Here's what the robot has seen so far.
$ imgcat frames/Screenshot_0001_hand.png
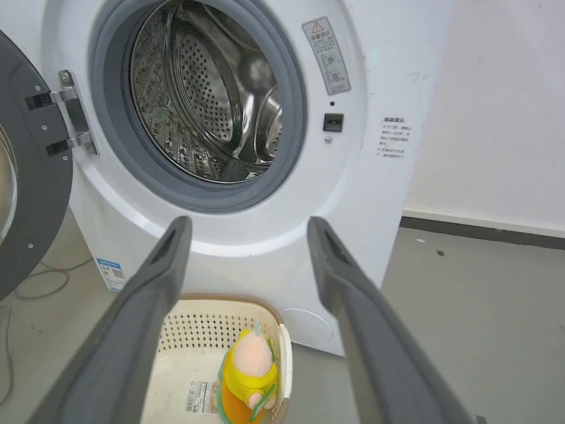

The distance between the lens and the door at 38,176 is 39.7 centimeters.
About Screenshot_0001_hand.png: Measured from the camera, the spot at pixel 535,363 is 62.4 centimeters away.
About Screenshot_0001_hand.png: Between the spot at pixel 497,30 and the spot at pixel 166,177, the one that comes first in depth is the spot at pixel 166,177.
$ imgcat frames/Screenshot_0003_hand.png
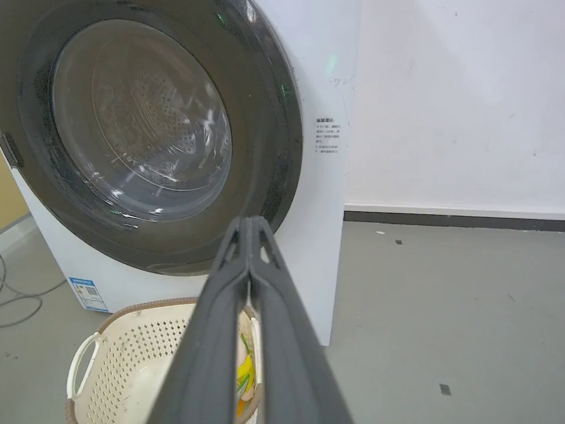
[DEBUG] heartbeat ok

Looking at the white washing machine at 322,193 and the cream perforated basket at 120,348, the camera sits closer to the white washing machine.
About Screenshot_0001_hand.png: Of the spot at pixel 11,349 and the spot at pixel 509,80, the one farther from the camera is the spot at pixel 509,80.
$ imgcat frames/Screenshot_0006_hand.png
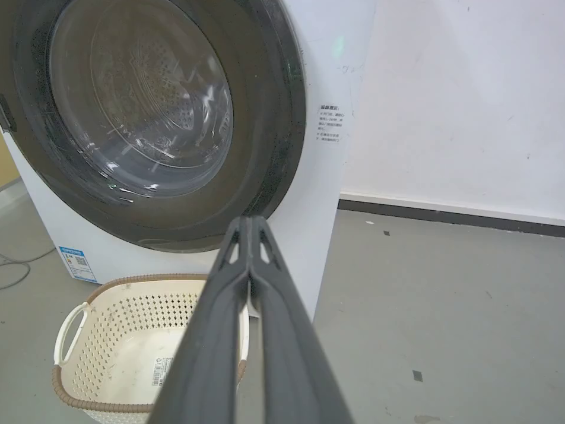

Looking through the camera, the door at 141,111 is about 45.0 centimeters away.
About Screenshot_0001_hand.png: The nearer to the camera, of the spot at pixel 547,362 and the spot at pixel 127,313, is the spot at pixel 127,313.
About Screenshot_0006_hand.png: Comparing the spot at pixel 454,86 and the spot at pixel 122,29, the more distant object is the spot at pixel 454,86.
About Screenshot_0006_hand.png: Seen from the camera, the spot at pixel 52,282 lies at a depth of 70.7 centimeters.
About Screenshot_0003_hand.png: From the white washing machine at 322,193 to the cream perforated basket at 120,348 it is 49.1 centimeters.
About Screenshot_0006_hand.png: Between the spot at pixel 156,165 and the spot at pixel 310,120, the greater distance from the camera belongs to the spot at pixel 156,165.
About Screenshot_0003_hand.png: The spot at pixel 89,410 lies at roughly 41.5 centimeters from the camera.
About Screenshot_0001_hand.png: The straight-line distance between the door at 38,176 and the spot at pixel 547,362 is 100.1 centimeters.
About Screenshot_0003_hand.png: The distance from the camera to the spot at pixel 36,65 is 36.5 centimeters.
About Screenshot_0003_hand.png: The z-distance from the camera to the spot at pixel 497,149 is 87.4 centimeters.
